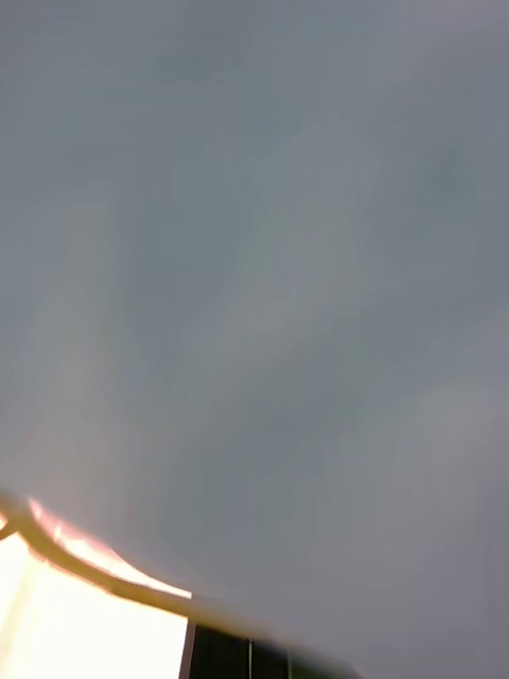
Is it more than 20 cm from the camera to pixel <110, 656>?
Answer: yes
